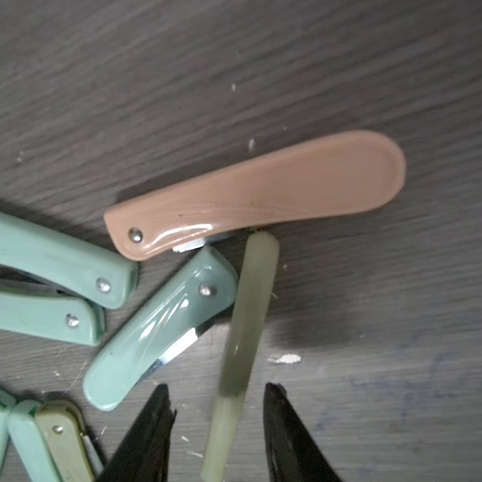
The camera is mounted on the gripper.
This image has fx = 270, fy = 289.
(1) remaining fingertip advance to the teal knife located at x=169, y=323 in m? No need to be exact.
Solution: 0.02m
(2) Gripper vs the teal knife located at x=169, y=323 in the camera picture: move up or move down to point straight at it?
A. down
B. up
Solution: B
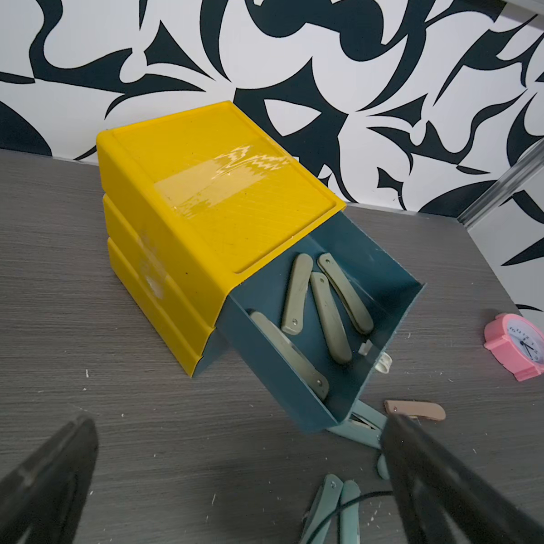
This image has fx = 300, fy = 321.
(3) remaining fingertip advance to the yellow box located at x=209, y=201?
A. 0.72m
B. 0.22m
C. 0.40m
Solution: B
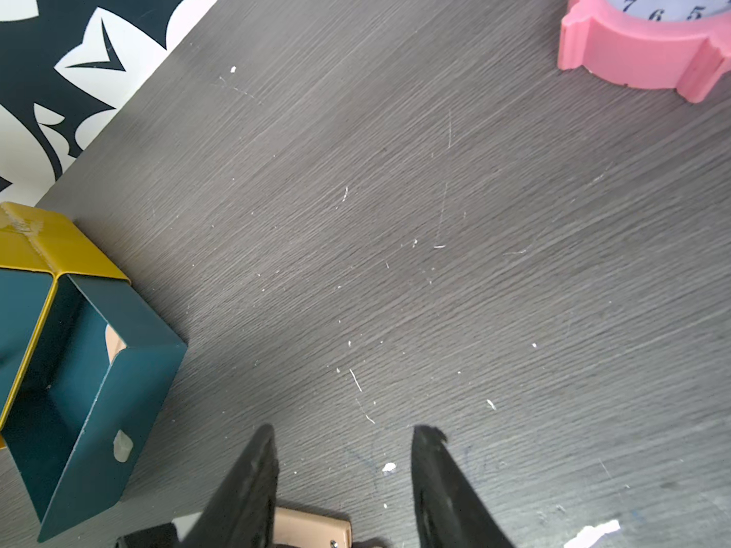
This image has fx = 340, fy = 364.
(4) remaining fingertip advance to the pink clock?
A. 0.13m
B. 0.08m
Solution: A
